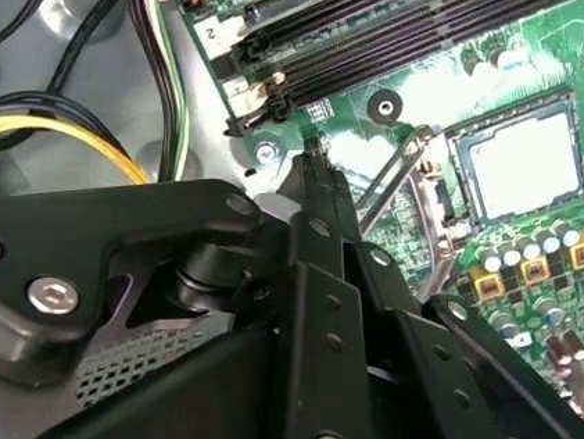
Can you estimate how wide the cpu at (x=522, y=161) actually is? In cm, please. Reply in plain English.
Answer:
The cpu at (x=522, y=161): about 4 centimeters.
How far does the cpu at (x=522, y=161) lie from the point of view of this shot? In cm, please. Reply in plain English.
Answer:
Its depth is about 19 centimeters.
